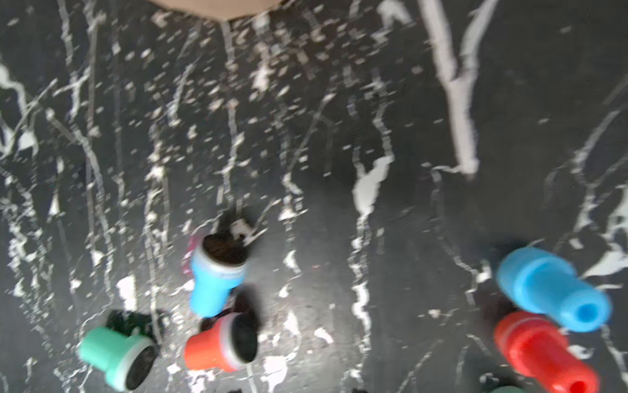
the table at (396, 142) camera distance: 5.9 in
true distance the table at (396, 142) to the point at (473, 93): 1.5 in
spatial distance the point at (515, 163) to the point at (498, 7): 2.4 in
lens-to-point at (473, 93) distance: 5.8 in
